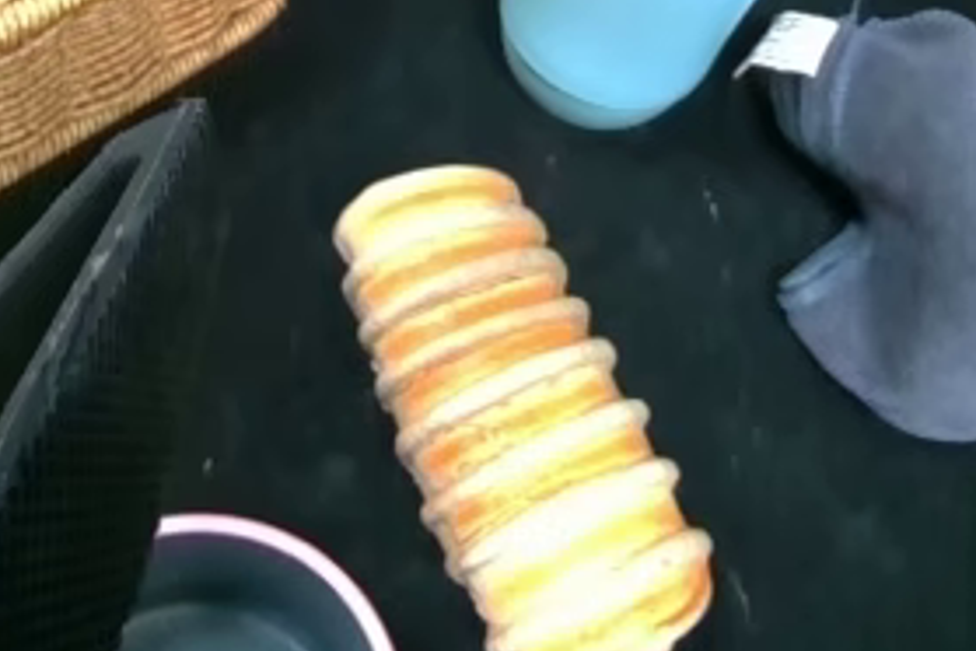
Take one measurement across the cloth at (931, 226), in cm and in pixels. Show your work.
True size ≈ 13.8 cm
Edge pixels: (918, 16), (945, 438)
Apparent size = √((945 − 918)² + (438 − 16)²) = 423 px
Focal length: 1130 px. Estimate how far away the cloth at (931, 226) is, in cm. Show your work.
Depth = focal length × true size ÷ apparent size = 1130 × 13.8 ÷ 423 = 36.9 cm
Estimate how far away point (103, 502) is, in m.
0.090
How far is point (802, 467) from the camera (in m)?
0.337
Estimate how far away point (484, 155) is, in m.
0.367
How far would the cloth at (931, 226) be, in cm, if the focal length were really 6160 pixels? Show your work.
Depth = focal length × true size ÷ apparent size = 6160 × 13.8 ÷ 423 = 201.0 cm
